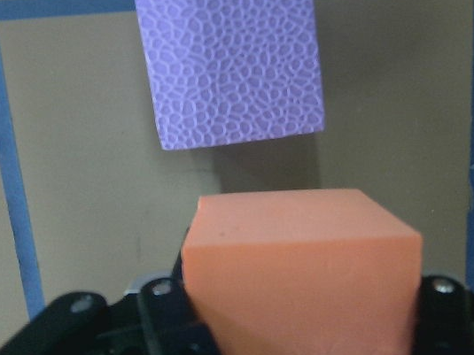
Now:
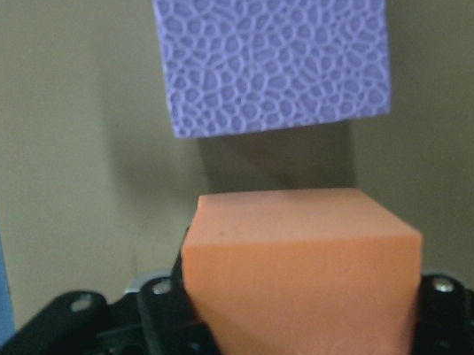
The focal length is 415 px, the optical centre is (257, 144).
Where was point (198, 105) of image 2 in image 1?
[179, 126]
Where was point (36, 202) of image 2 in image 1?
[59, 194]
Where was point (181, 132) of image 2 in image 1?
[166, 146]
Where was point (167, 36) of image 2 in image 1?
[155, 76]
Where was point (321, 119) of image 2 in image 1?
[272, 136]
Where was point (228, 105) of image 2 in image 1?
[201, 126]
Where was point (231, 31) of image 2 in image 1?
[202, 71]
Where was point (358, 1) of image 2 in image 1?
[297, 47]
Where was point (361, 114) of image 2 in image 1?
[302, 131]
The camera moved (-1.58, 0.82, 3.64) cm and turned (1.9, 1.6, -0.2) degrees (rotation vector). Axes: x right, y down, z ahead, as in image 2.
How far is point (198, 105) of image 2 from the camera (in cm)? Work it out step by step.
Match in image 1: (179, 126)
Lens distortion: small
Without the rotation = (179, 126) rotated by (-1.9, -1.6, 0.2) degrees = (167, 139)
Parallax in y = 139 - 105 = 34 px
Pixels from centre = 139 - 144 = -5 px
Depth = (focal length · move down - pixels from centre · move ahead) / parallax = (415 · 0.82 - (-5) · 3.64) / 34 = (340.3 - (-18.2)) / 34 = 358.5 / 34 = 10.5 cm
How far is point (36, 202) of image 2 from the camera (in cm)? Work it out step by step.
Match in image 1: (59, 194)
Lens distortion: small
Without the rotation = (59, 194) rotated by (-1.9, -1.6, 0.2) degrees = (43, 208)
Parallax in x = 43 - 36 = 7 px, too small to triangulate
Depth ≈ 17.3 cm
